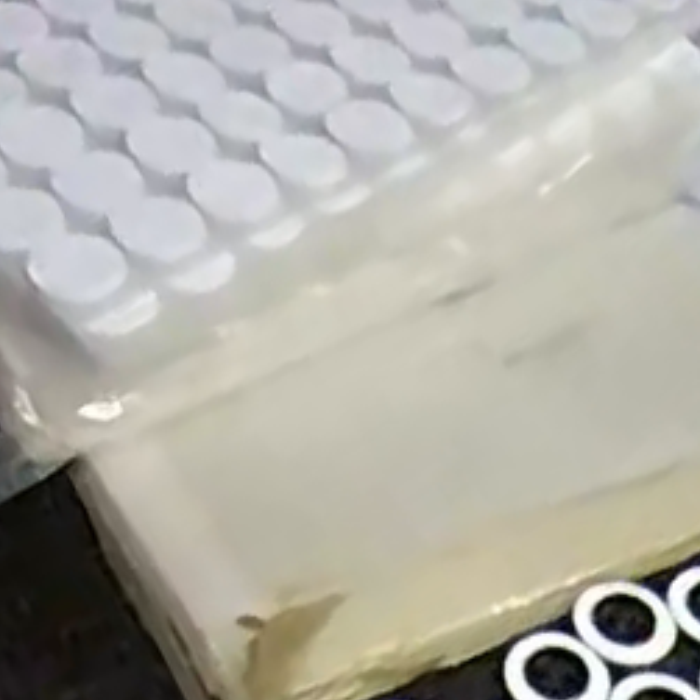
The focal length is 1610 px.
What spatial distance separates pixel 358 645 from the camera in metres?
0.448

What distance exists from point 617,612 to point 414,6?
0.250 meters

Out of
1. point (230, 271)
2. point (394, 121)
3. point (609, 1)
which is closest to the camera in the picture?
point (230, 271)

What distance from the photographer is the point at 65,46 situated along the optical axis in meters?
0.560

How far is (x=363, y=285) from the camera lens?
0.544m

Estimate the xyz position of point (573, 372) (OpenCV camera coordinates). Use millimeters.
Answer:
(82, 8, 596)

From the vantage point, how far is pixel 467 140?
1.805 ft

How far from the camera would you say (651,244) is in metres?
0.618

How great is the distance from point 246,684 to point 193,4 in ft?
0.871

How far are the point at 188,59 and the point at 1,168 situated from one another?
9.3cm

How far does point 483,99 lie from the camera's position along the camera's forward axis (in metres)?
0.574

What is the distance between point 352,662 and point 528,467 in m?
0.156

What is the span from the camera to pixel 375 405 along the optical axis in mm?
556

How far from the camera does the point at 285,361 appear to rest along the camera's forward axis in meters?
0.535

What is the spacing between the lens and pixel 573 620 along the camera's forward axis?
0.458 m

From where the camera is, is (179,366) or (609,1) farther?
(609,1)

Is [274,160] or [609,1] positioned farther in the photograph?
[609,1]

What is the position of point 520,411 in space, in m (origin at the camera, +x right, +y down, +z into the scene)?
(0.061, 0.022, 0.585)

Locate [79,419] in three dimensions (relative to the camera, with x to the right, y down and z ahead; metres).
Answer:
(-0.082, 0.021, 0.486)

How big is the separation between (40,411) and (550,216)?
0.215 metres

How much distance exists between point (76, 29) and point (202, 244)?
0.123 meters

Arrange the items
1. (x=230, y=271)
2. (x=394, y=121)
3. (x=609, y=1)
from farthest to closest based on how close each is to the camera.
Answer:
1. (x=609, y=1)
2. (x=394, y=121)
3. (x=230, y=271)

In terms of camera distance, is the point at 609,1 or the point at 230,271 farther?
the point at 609,1
